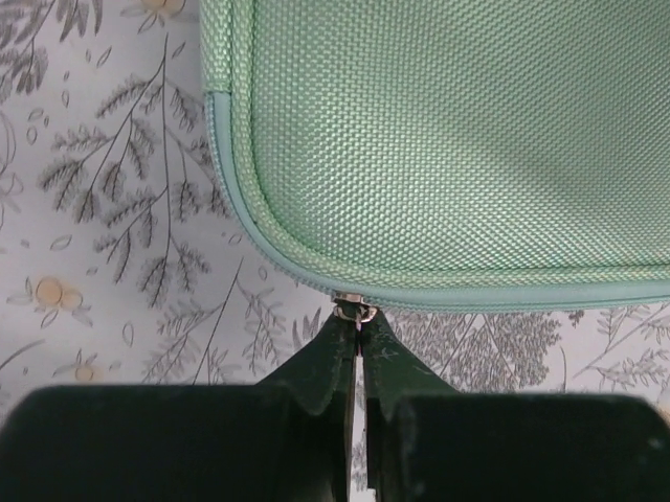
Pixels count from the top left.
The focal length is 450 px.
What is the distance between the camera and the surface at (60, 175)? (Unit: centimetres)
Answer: Close to 20.4 cm.
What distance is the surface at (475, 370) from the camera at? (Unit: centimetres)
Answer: Depth: 24.1 cm.
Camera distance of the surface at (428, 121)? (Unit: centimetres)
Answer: I'd say 11.4 cm.
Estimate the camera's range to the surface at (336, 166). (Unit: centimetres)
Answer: Looks like 10.9 cm.
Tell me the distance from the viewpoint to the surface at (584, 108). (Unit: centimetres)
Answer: The camera is 12.6 cm from the surface at (584, 108).
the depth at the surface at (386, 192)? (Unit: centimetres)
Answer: 11.0 cm.
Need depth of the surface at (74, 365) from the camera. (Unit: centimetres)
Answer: 22.2 cm, roughly.
